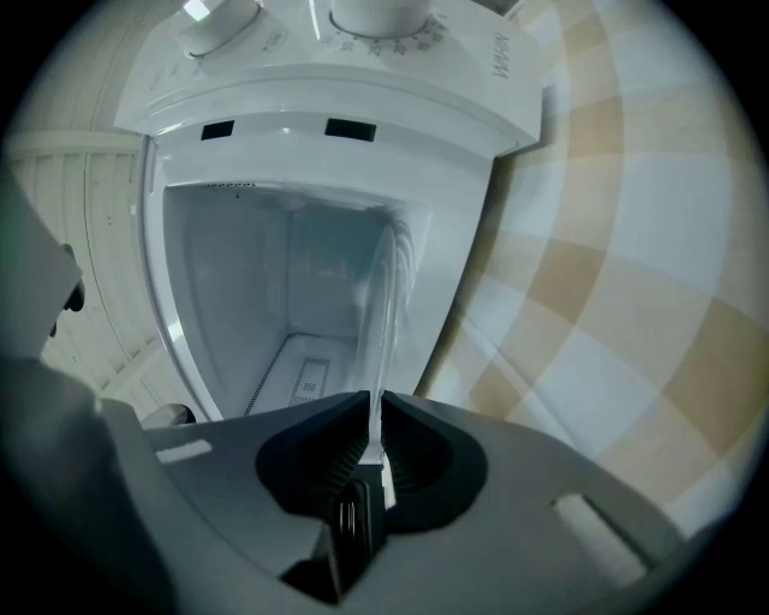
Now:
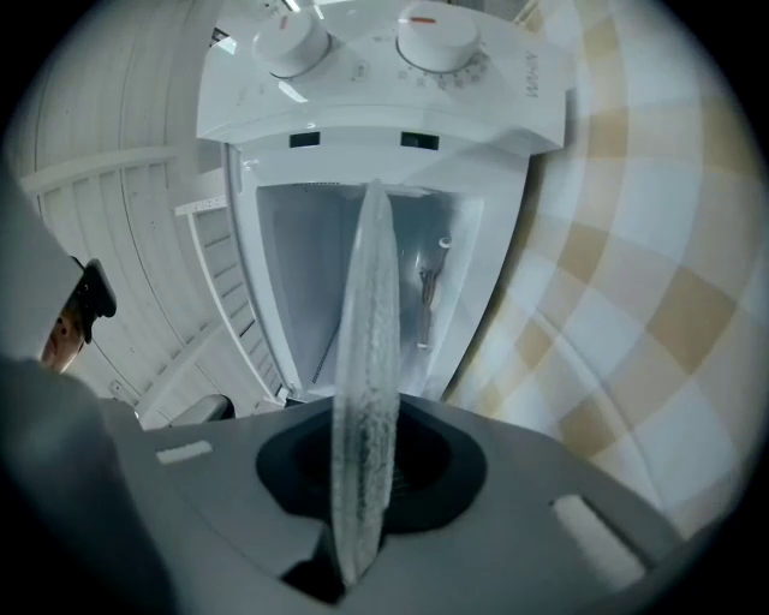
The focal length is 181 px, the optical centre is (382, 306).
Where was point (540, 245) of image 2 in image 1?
[503, 271]
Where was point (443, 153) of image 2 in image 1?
[382, 147]
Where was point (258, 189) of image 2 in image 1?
[166, 189]
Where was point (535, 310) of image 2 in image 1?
[496, 353]
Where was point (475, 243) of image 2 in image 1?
[420, 266]
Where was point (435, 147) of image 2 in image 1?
[370, 138]
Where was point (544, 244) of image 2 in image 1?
[510, 269]
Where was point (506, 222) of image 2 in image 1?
[461, 241]
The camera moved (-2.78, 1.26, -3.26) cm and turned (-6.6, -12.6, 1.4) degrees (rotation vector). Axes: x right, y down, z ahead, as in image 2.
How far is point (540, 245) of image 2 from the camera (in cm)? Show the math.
In image 1: (503, 271)
Lens distortion: too large to triangulate
Estimated depth ≈ 10.8 cm
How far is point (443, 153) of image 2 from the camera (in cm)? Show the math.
In image 1: (382, 147)
Lens distortion: too large to triangulate
Estimated depth ≈ 9.4 cm
